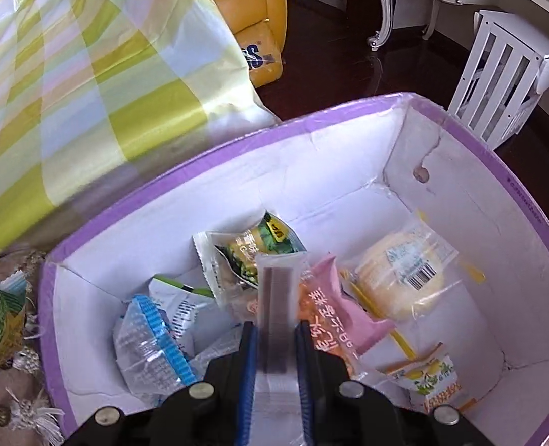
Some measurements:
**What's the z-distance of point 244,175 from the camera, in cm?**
~21.4 cm

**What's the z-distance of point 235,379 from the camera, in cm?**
~8.1 cm

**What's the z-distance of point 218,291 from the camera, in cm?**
~23.8 cm

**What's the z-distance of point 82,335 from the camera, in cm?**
~17.3 cm

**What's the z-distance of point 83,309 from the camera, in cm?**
~18.5 cm

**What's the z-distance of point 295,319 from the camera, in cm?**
~11.8 cm

